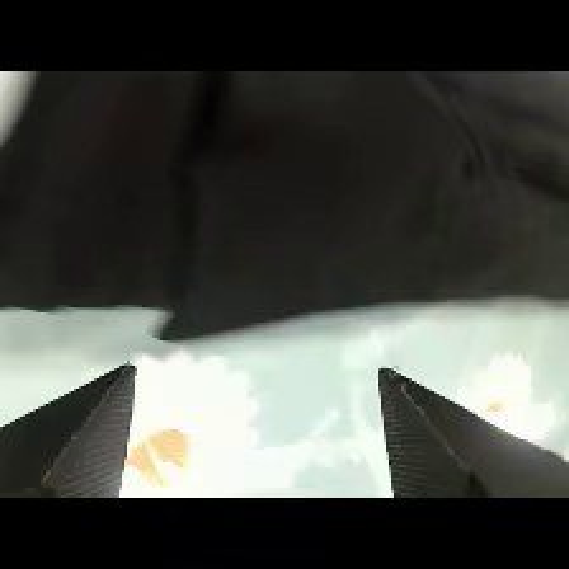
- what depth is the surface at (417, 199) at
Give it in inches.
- 14.7 inches
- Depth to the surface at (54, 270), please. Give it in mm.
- 241 millimeters
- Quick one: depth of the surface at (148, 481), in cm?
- 29.9 centimeters
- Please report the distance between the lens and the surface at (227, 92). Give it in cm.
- 27.0 centimeters
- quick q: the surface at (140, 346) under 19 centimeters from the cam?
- no
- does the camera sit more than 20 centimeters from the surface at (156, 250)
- yes
